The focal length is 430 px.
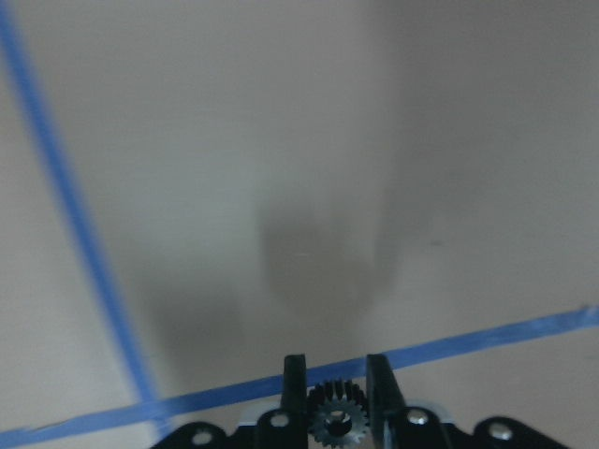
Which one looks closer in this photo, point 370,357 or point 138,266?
point 370,357

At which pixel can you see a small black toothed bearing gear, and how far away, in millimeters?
(336, 419), 113 millimeters

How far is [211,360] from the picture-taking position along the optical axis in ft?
0.753

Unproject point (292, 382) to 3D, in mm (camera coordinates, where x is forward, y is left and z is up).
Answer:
(140, 3, -50)

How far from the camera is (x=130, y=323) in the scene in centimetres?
22.4

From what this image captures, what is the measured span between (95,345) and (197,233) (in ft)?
0.269

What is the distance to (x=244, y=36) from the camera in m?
0.195

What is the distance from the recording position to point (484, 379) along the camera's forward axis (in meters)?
0.235

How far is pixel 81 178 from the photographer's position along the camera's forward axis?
207 millimetres

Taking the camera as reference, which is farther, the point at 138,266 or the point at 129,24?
the point at 138,266

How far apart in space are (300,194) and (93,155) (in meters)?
0.100

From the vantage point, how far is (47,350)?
227 millimetres

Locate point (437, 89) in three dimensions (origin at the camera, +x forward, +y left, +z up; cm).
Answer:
(20.2, -6.3, 6.4)

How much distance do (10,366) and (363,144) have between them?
216 mm

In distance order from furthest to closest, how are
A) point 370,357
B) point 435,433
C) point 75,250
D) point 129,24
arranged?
point 75,250 → point 129,24 → point 370,357 → point 435,433

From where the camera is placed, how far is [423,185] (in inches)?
8.33

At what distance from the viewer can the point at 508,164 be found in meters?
0.210
